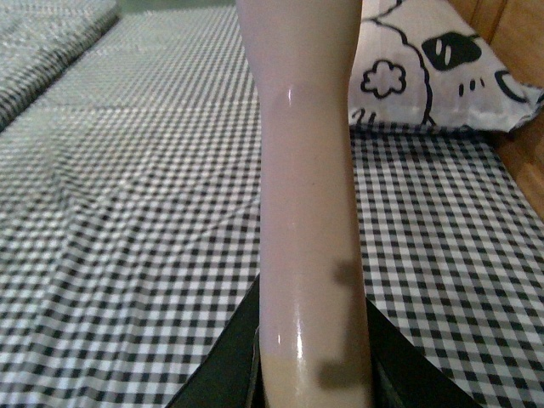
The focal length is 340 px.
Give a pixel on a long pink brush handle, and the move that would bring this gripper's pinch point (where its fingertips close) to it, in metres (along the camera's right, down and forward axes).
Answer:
(311,187), offset (0.001, -0.027, -0.022)

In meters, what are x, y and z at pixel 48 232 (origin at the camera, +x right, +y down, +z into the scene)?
(-0.347, 0.038, 0.521)

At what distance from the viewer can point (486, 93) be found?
20.50 inches

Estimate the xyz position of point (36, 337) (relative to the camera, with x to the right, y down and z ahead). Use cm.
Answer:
(-28.1, 15.4, 39.9)

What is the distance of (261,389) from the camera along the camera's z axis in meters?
0.071

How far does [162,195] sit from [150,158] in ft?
0.389

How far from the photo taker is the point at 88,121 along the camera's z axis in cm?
76.8

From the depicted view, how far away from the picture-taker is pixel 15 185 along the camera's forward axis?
2.023 feet

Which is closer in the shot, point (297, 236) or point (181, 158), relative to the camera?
point (297, 236)

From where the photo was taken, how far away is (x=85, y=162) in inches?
25.68

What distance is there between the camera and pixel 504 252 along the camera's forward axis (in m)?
0.433

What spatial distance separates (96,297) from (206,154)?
1.035 ft

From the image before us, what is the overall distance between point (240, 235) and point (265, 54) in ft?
1.325

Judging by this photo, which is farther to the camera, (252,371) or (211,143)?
(211,143)

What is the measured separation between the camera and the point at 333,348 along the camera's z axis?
0.222 ft

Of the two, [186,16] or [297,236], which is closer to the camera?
[297,236]

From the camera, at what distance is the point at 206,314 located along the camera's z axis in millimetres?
408

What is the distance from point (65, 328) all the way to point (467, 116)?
0.650 m
